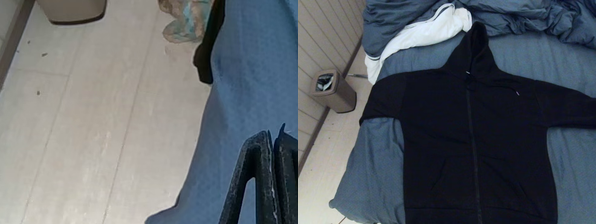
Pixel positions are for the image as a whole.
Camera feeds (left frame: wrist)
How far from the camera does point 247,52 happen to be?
0.462 m

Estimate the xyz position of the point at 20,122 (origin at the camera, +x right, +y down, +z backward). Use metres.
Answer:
(-0.347, 0.034, -1.196)

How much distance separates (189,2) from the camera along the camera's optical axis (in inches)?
46.90

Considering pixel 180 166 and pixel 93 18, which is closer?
pixel 180 166

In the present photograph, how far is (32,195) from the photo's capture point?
109.9 cm

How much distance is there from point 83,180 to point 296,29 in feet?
2.563

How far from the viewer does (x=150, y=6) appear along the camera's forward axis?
1286mm

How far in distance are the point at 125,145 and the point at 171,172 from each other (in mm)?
149

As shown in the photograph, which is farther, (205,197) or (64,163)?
(64,163)

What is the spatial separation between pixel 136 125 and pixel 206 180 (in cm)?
70.5

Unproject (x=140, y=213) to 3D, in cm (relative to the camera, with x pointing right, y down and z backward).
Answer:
(-2.3, 26.1, -101.5)

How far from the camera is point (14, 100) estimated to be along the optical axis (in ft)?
4.025

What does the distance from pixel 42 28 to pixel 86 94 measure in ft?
0.886

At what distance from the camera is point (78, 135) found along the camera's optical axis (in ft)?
3.755

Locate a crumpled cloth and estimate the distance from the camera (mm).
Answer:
(185,5), 1199 mm

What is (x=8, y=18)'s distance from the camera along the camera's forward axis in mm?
1272

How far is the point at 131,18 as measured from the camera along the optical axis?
50.29 inches
